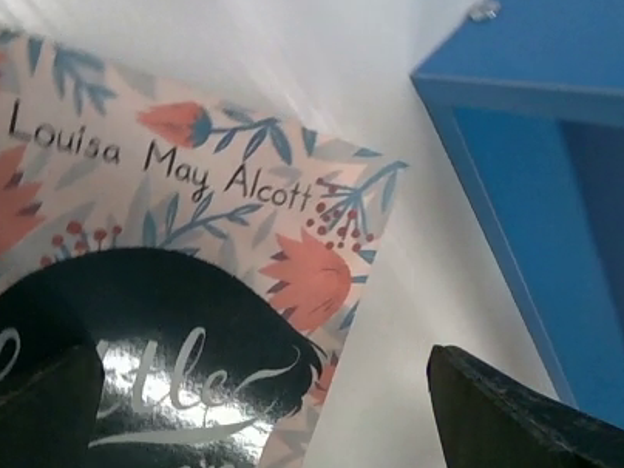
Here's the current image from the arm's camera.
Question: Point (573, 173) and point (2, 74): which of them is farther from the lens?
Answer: Point (573, 173).

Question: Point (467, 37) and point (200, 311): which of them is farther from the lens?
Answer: Point (467, 37).

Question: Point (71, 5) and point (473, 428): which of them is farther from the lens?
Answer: Point (71, 5).

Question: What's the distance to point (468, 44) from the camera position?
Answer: About 21.4 cm.

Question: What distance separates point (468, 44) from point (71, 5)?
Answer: About 12.9 cm.

